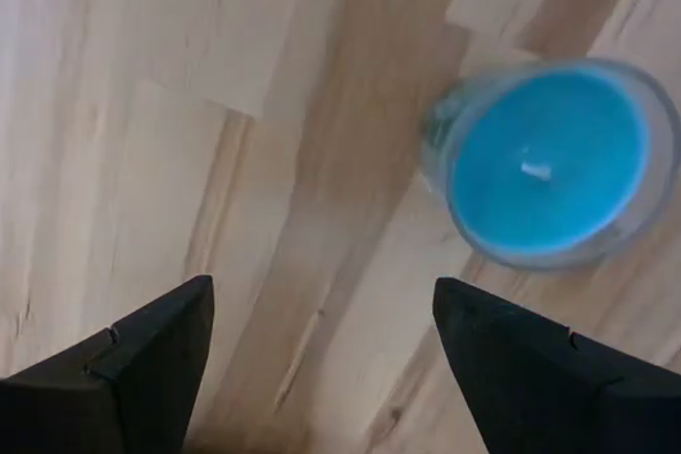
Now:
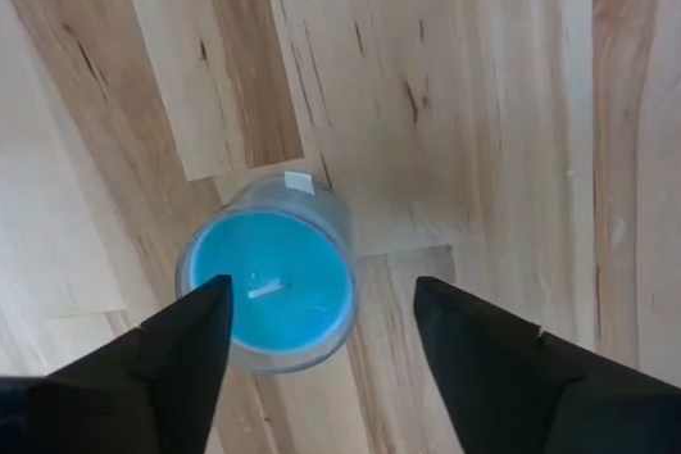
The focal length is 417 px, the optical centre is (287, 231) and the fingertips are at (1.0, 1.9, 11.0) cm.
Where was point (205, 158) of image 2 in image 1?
[482, 10]
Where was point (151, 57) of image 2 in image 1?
out of view
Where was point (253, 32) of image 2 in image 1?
out of view
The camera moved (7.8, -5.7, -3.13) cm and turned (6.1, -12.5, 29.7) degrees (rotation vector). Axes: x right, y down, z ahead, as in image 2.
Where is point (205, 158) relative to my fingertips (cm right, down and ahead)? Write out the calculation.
Match in image 1: (482, 10)
Lens distortion: small
With the camera's turn undone = (482, 10) rotated by (-6.1, 12.5, -29.7) degrees = (448, -47)
Parallax in x = 448 - 205 = 243 px
Pixels from centre = 448 - 287 = 161 px
Depth = (focal length * move right - pixels from centre * move ahead) / parallax = (417 * 7.8 - 161 * (-3.13)) / 243 = (3252.6 - (-503.93)) / 243 = 3756.53 / 243 = 15.5 cm
Right of the camera = (x - centre x) * depth / focal length = (205 - 287) * 15.5 / 417 = -3.0 cm
Down from the camera = (y - centre y) * depth / focal length = (158 - 231) * 15.5 / 417 = -2.7 cm
Offset = (right, down, depth) - fingertips = (-3.0, -2.7, 15.5) - (1.0, 1.9, 11.0) = (-4.0, -4.6, 4.5) cm
If I closed now, would that point be between the fingertips? no
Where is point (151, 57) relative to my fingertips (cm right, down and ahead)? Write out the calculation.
Match in image 1: out of view, so can't triangulate
Depth by eye ~ 14.5 cm
Right of the camera = (x - centre x) * depth / focal length = (151 - 287) * 14.5 / 417 = -4.7 cm
Down from the camera = (y - centre y) * depth / focal length = (57 - 231) * 14.5 / 417 = -6.1 cm
Offset = (right, down, depth) - fingertips = (-4.7, -6.1, 14.5) - (1.0, 1.9, 11.0) = (-5.7, -8.0, 3.5) cm
If I closed now, would that point be between the fingertips? no
